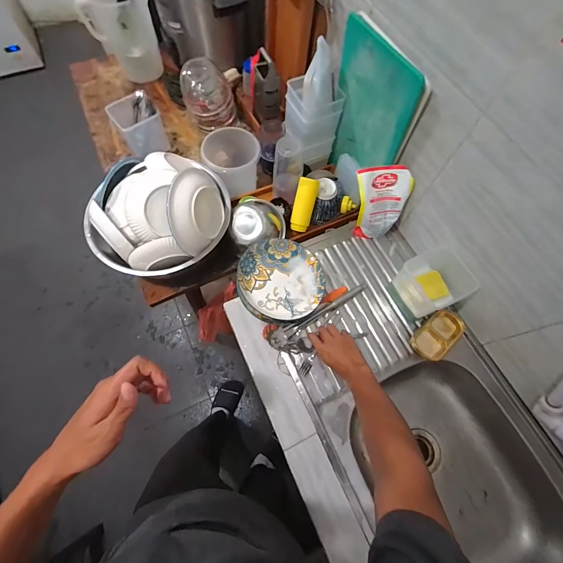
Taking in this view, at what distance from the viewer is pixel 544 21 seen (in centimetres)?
42.6

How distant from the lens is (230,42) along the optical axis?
1.09m

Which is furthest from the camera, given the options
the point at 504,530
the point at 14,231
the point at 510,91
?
the point at 14,231

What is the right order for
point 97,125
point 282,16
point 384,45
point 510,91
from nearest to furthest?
point 510,91
point 384,45
point 282,16
point 97,125

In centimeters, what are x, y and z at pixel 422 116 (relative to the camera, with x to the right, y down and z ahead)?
(32.3, -37.8, 67.1)

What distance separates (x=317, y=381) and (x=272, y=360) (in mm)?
126

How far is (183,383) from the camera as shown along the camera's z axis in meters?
1.44

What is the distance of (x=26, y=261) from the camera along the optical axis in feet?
5.73

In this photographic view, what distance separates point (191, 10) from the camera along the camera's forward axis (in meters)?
1.04

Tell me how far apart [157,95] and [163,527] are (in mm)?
1351

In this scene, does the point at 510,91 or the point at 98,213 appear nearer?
the point at 510,91

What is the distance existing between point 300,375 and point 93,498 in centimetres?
114.8

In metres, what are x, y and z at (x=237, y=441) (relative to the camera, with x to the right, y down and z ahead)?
(-0.206, 0.759, 1.384)

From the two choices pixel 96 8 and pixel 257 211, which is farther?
pixel 96 8

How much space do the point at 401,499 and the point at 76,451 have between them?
39.2 centimetres

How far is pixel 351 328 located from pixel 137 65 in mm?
1294

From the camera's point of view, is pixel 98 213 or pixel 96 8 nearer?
pixel 98 213

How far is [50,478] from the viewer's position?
0.31 meters

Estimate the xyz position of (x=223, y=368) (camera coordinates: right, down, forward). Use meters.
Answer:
(-0.296, 0.440, 1.485)

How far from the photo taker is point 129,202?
0.70m

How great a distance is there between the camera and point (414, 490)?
38.5cm

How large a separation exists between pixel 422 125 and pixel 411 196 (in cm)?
18.5

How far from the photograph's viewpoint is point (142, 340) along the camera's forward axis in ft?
5.02
